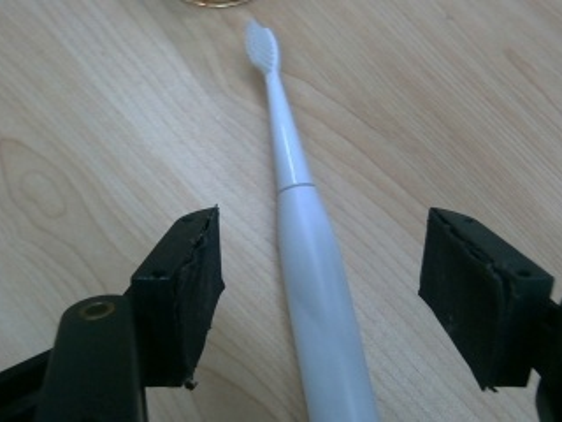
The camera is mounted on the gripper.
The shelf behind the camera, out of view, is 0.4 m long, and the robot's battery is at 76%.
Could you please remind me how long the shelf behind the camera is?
0.4 m long
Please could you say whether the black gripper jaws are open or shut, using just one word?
Open
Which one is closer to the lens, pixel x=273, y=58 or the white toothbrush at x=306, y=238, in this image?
white toothbrush at x=306, y=238
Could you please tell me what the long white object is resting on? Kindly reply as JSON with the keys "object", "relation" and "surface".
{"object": "white toothbrush", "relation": "on", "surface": "light wood-grain surface"}
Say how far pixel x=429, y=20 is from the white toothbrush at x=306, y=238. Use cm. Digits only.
14.5
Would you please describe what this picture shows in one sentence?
A white toothbrush lies on a light wood-grain surface between the two black jaws of a gripper, with part of a gold-coloured rim visible at the top edge.
